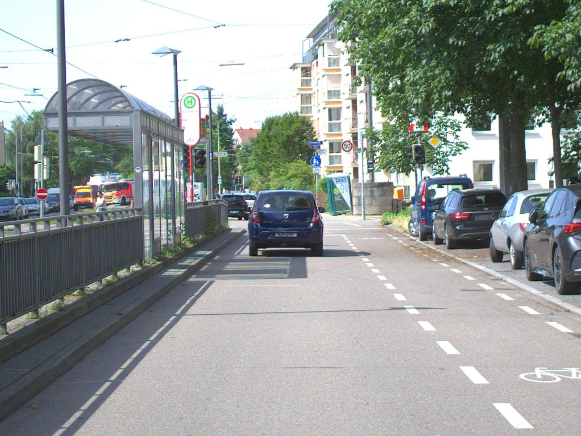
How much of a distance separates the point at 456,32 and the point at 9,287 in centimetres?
1937

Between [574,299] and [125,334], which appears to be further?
[574,299]

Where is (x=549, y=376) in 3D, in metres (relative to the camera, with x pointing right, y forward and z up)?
(2.16, 11.21, -1.31)

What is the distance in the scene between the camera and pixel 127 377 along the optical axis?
1109 centimetres

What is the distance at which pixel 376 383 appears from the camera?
35.6ft

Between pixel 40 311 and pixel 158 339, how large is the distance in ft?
5.03

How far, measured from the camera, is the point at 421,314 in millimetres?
16555

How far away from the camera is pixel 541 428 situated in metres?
8.70

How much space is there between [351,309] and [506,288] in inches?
164

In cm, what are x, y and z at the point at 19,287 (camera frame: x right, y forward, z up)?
(-239, 1194, -61)

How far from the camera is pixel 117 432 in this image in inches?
339

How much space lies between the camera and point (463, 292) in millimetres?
19876

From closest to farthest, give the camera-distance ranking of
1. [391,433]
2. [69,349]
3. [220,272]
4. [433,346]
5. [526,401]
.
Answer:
[391,433] → [526,401] → [69,349] → [433,346] → [220,272]

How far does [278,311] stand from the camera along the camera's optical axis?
17.2 m

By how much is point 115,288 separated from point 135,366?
555 cm

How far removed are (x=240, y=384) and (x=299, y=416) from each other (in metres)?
1.46

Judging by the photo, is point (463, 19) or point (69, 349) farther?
point (463, 19)

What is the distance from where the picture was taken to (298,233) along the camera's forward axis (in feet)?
96.7

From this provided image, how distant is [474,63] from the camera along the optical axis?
3311 centimetres

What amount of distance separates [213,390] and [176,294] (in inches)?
367

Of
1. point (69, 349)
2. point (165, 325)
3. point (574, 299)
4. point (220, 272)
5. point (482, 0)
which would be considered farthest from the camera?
point (482, 0)

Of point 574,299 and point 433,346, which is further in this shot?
point 574,299

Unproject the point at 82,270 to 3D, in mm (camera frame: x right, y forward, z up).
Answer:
(-2342, 15226, -590)
